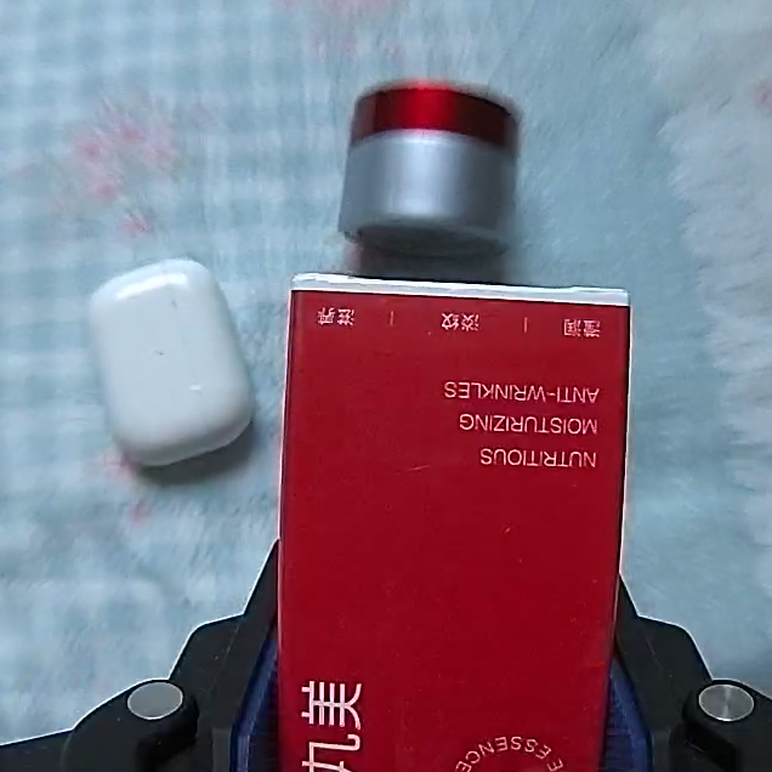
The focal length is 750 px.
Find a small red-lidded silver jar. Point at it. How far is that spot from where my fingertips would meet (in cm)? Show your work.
Where the fingertips would meet: at (440, 572), depth: about 13.1 cm
Small red-lidded silver jar: at (431, 153), depth: about 20.2 cm
Ahead = object depth - fingertip depth = 20.2 - 13.1 = 7.1 cm
Right of the fingertips: about -0.3 cm
Down from the fingertips: about -9.7 cm
Total distance = sqrt(ahead^2 + right^2 + down^2) = sqrt(7.1^2 + (-0.3)^2 + (-9.7)^2) = 12.0 cm
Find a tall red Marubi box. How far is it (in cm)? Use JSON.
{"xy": [452, 432], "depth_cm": 8.5}
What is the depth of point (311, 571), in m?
0.08
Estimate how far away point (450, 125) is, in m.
0.20
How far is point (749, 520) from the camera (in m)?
0.24
